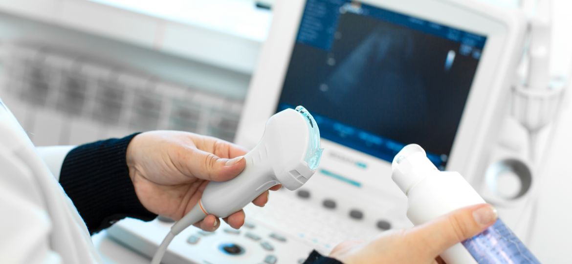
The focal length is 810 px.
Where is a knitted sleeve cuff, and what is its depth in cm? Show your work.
Position in the image: (101, 183)
Endpoints: (84, 144), (118, 220)
Size in the image = √((118 - 84)² + (220 - 144)²) = 83 px
Physical size ≈ 7.5 cm
Depth = focal length × physical size / size in the image = 810 × 7.5 / 83 = 73.2 cm
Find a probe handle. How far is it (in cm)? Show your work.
Position in the image: (240, 185)
Endpoints: (206, 212), (269, 161)
Size in the image = √((269 - 206)² + (212 - 161)²) = 81 px
Physical size ≈ 6.7 cm
Depth = focal length × physical size / size in the image = 810 × 6.7 / 81 = 67.0 cm
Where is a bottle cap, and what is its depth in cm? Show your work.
Position in the image: (410, 166)
Endpoints: (399, 186), (422, 148)
Size in the image = √((422 - 399)² + (186 - 148)²) = 44 px
Physical size ≈ 3.2 cm
Depth = focal length × physical size / size in the image = 810 × 3.2 / 44 = 58.9 cm
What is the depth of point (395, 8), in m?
0.867
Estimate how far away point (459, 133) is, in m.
0.855
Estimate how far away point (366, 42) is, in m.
0.879
